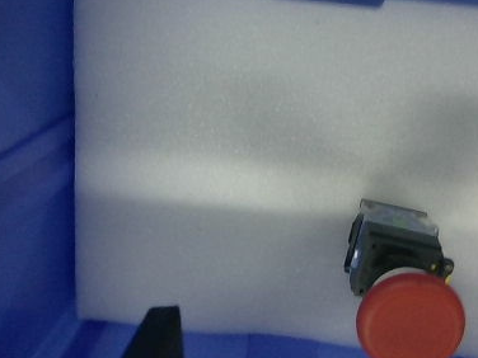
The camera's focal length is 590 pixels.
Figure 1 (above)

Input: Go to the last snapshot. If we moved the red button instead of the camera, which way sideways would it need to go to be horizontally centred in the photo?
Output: Left.
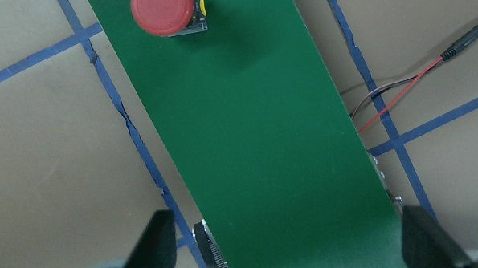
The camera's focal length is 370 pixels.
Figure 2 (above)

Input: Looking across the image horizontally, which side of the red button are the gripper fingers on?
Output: Right.
